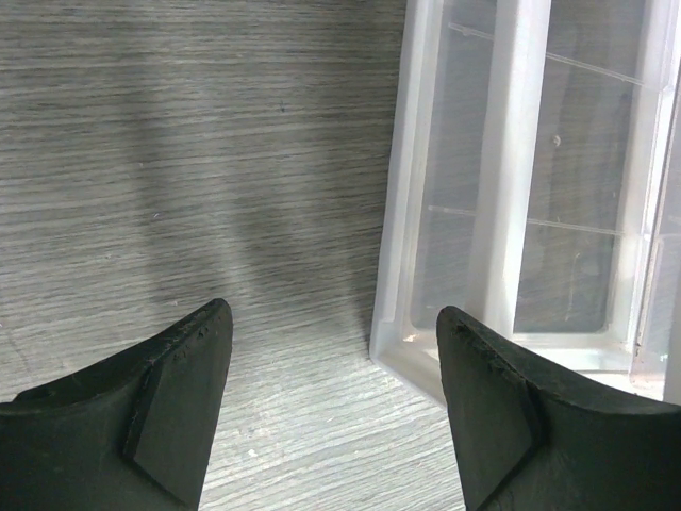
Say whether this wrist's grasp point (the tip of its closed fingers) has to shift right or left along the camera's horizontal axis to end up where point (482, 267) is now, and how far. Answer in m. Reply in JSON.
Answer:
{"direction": "right", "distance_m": 0.046}

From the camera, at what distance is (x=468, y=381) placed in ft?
0.37

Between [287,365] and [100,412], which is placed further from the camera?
[287,365]

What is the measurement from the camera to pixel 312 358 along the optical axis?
20.2 centimetres

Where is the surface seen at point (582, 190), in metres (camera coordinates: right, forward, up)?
(0.130, 0.245, 0.035)

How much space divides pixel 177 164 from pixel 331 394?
0.12 m

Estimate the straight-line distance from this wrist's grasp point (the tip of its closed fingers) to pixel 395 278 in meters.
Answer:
0.06

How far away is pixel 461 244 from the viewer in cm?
21.7

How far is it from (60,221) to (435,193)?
154mm

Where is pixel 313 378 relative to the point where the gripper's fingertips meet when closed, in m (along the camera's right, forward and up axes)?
(-0.009, 0.053, -0.035)

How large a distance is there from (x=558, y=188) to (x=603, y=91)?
0.06 meters

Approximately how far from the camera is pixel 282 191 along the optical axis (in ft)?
0.63

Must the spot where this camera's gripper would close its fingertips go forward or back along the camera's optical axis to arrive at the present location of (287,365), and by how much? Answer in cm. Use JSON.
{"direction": "forward", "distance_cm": 4.9}

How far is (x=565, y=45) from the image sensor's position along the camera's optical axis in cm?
23.4

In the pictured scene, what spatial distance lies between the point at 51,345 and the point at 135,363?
9.9cm

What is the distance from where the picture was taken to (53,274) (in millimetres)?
164

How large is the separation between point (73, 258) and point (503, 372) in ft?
0.50

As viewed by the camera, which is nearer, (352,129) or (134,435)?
(134,435)

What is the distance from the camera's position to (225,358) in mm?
139

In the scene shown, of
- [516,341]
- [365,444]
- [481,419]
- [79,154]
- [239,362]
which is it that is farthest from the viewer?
[516,341]

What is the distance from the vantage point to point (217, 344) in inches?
5.15

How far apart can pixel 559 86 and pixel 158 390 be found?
0.775 feet

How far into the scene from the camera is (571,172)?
0.24 metres

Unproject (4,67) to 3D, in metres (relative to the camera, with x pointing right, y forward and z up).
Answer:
(-0.114, 0.154, 0.064)

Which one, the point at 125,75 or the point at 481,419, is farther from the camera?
the point at 125,75

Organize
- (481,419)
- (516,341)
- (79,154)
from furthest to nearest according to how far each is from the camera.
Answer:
1. (516,341)
2. (79,154)
3. (481,419)

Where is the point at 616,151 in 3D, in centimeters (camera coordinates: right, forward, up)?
(15.1, 25.1, 5.7)
